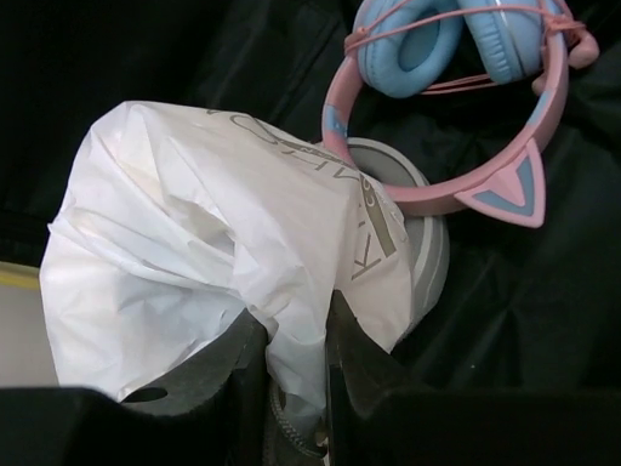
Estimate depth: the surface at column 433, row 325. Give it in centimeters. Answer: It's roughly 33.2 cm from the lens.
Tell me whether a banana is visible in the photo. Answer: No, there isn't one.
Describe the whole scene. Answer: A black gripper is holding a crumpled white plastic bag with grey lettering on it. Pink and blue headphones with a cat-ear decoration and a pink cord wrapped around them lie at the upper right. A rounded grey-white object shows from behind the bag, and most of the background is dark fabric.
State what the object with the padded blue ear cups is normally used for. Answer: It is normally worn over the ears to listen to music or other audio.
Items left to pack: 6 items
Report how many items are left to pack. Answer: There are 6 items left to pack.
